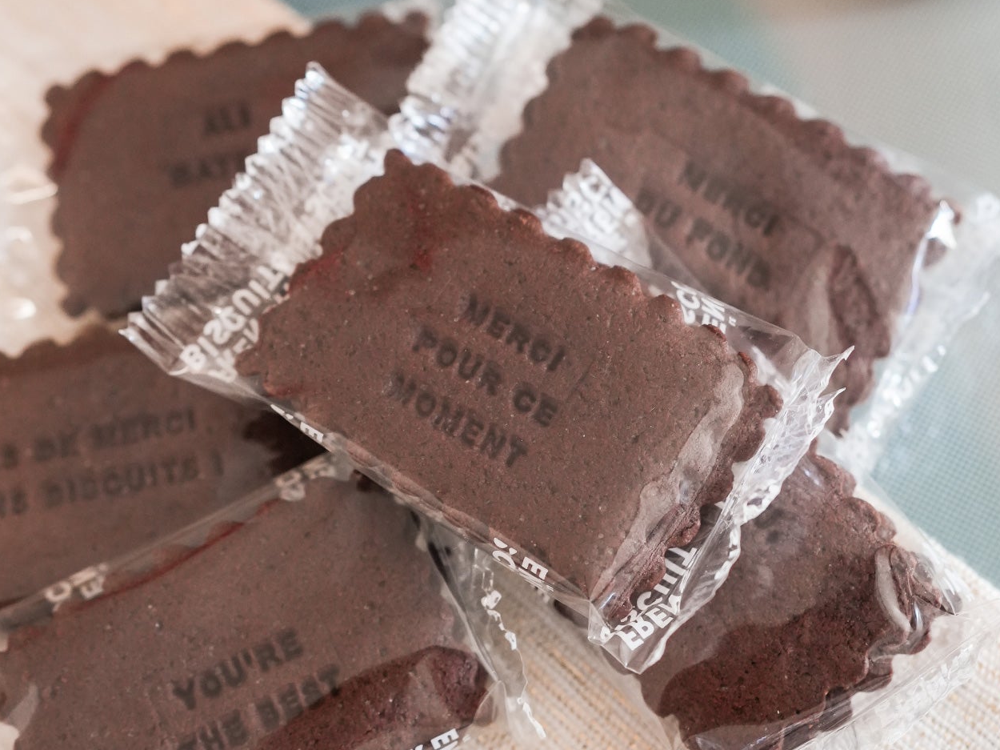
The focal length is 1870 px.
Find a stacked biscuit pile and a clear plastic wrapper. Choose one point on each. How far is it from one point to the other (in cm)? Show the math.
Stacked biscuit pile: pixel (422, 412), depth: about 25.6 cm
Clear plastic wrapper: pixel (484, 354), depth: about 25.6 cm
Offset across the image: about 1.2 cm
Depth offset = 25.6 - 25.6 = 0.0 cm
Distance = sqrt(offset across the image^2 + depth offset^2) = sqrt(1.2^2 + 0.0^2) = 1.2 cm
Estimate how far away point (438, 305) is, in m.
0.26
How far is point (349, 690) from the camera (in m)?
0.26
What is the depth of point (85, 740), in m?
0.27
